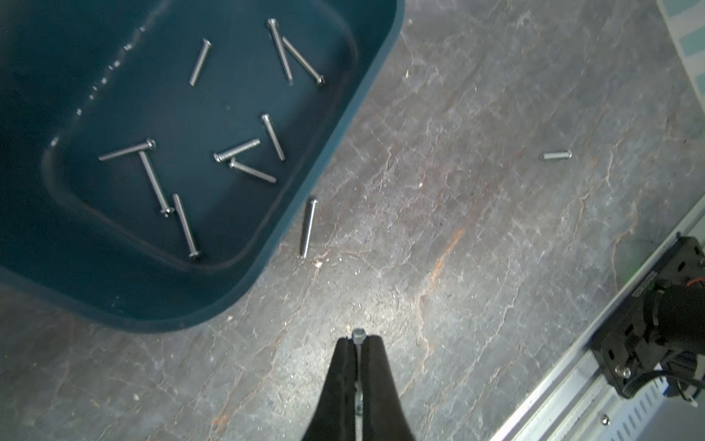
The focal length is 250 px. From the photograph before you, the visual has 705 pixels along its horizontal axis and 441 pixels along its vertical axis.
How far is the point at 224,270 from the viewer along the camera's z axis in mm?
171

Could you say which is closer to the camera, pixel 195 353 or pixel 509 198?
pixel 195 353

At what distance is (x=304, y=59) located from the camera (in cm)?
19.4

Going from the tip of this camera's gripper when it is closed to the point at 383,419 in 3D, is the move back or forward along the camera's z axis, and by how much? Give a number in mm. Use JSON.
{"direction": "back", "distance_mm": 36}

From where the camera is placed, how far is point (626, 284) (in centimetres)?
27.9

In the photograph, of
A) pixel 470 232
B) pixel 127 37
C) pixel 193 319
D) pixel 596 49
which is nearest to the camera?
pixel 193 319

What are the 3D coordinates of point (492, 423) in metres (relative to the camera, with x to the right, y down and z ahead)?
(0.127, 0.181, 0.227)

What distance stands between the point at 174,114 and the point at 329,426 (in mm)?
200

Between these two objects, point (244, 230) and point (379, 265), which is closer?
point (244, 230)

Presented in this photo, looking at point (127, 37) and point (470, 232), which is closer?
point (127, 37)

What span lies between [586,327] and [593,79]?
261 mm

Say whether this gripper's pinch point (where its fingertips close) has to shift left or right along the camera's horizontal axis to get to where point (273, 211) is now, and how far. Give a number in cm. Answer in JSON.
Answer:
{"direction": "left", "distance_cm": 6.1}

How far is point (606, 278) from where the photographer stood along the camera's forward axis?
27.1 cm

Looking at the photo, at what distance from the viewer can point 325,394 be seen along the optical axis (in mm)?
67

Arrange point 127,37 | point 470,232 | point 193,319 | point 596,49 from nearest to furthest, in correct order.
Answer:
point 193,319 < point 127,37 < point 470,232 < point 596,49

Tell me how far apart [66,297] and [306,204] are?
0.13m

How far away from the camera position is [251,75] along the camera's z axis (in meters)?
0.19

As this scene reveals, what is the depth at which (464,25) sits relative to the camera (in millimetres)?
242

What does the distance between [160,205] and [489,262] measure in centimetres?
27.4

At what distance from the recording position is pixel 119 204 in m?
0.16

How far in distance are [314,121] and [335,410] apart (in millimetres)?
178

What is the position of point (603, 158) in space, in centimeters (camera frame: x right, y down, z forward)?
(28.4, -5.9, 28.0)

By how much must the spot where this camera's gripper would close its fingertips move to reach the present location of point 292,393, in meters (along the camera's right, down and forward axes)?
(-0.048, 0.076, 0.090)

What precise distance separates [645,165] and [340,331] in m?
0.40

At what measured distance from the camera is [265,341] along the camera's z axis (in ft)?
0.60

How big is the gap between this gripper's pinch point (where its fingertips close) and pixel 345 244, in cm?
11.0

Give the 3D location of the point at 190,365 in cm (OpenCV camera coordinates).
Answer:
(-11.5, 9.9, 17.0)
